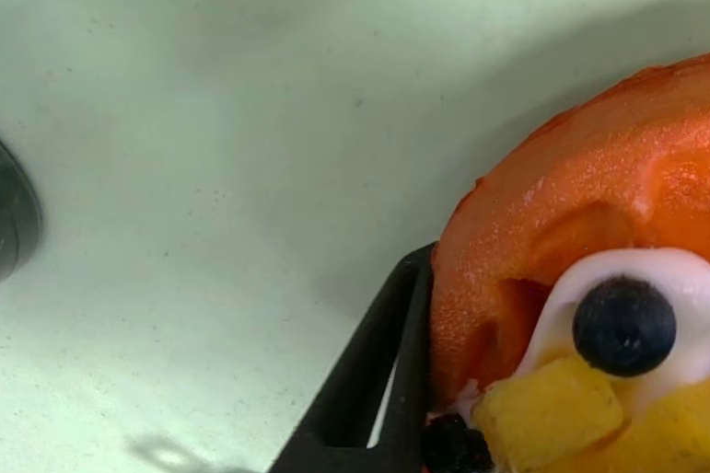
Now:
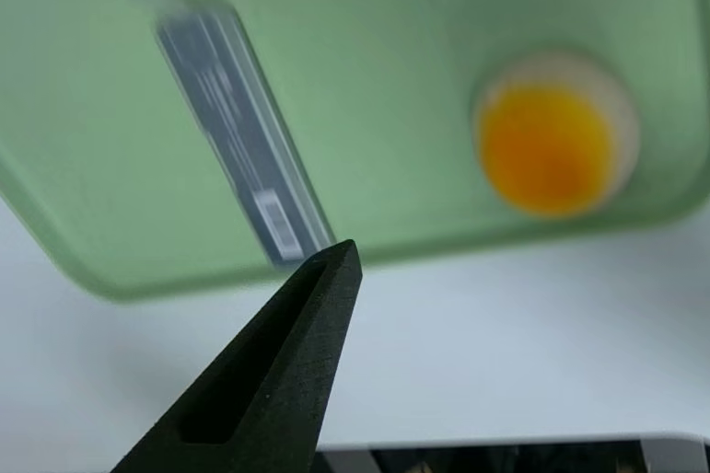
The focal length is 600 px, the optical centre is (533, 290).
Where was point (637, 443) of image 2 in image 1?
out of view
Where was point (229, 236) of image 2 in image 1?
out of view
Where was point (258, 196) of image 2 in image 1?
out of view
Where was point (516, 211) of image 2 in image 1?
out of view
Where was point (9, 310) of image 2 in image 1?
out of view
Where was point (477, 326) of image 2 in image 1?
out of view
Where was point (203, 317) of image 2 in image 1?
out of view
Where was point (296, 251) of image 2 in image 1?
out of view
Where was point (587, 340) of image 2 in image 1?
out of view
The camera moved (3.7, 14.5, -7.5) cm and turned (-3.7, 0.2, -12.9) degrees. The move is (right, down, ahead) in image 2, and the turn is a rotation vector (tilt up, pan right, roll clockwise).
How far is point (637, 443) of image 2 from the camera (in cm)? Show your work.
Same point in image 1: out of view, so can't triangulate
Depth by eye ≈ 49.4 cm
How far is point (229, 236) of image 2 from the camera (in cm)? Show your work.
Same point in image 1: out of view, so can't triangulate
Depth by eye ≈ 32.5 cm
